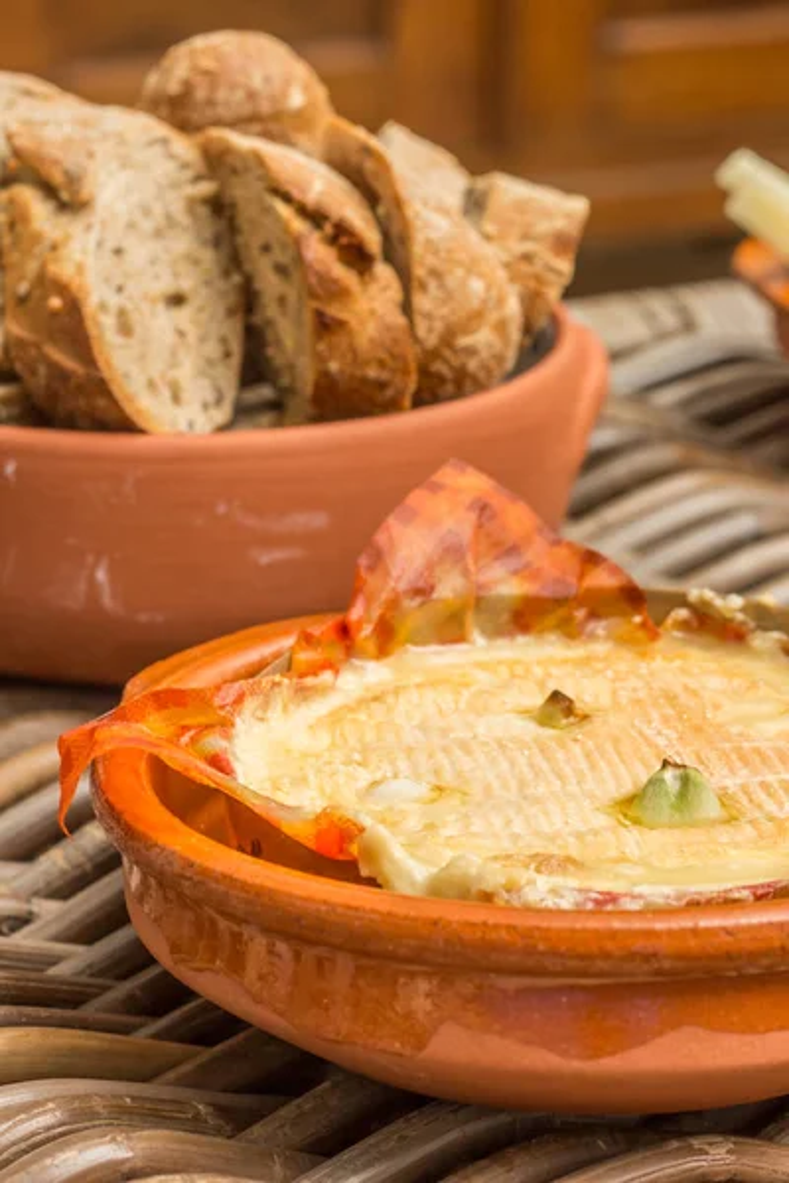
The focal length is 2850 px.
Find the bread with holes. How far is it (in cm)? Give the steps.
Position in the image: (314, 280)
Edges: (251, 137), (373, 413)
Apparent size = sqrt((373 - 251)^2 + (413 - 137)^2) = 302 px
Physical size: about 8.5 cm
Depth = focal length * physical size / apparent size = 2850 * 8.5 / 302 = 80.2 cm
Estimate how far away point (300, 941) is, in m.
0.586
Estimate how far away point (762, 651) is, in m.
0.706
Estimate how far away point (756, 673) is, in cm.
69.6
